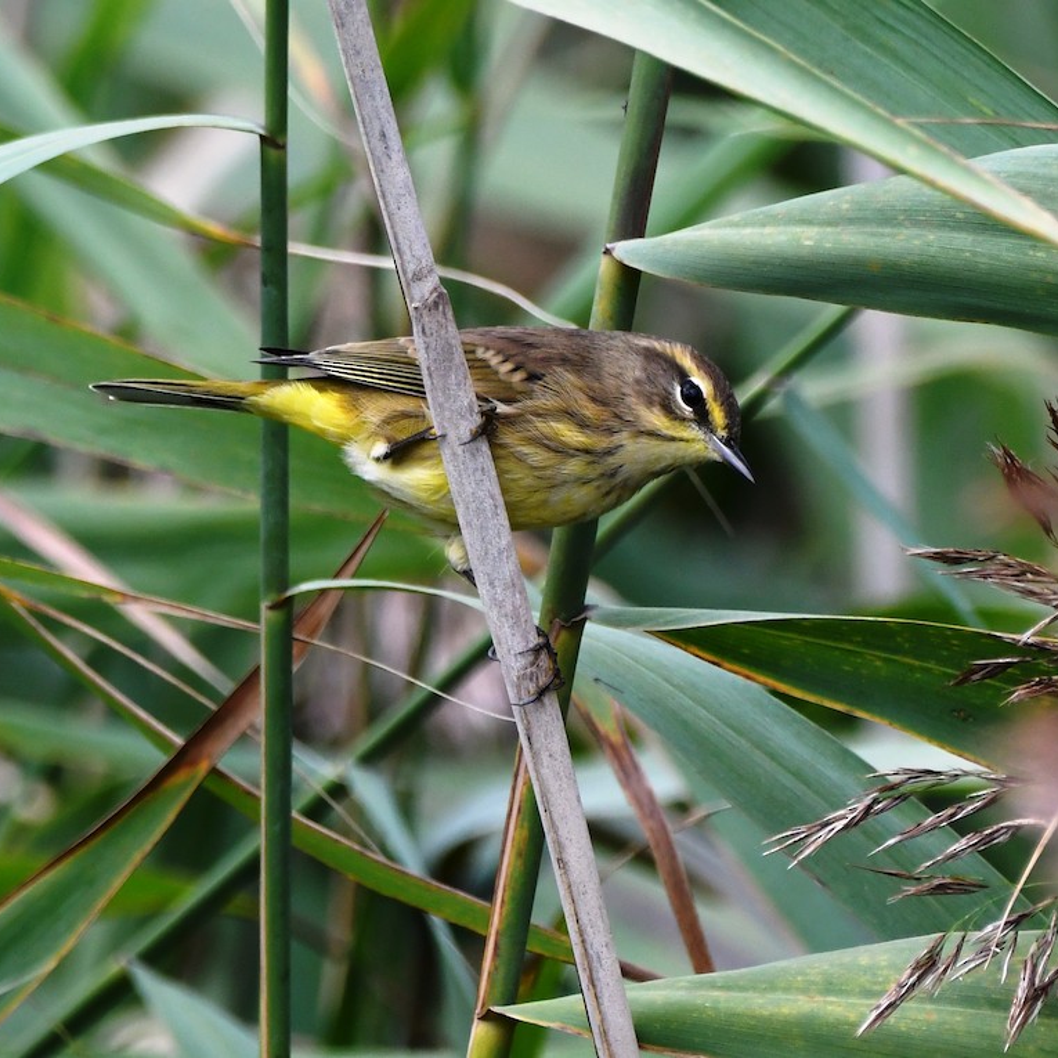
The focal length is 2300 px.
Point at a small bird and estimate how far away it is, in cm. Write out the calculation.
Location: (524, 407)
Edges: (91, 386), (739, 426)
Size in pixels = √((739 - 91)² + (426 - 386)²) = 649 px
Real size ≈ 12.2 cm
Distance = focal length × real size / size in pixels = 2300 × 12.2 / 649 = 43.2 cm
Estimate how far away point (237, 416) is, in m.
0.389
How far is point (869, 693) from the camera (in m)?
0.313
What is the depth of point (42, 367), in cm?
36.9
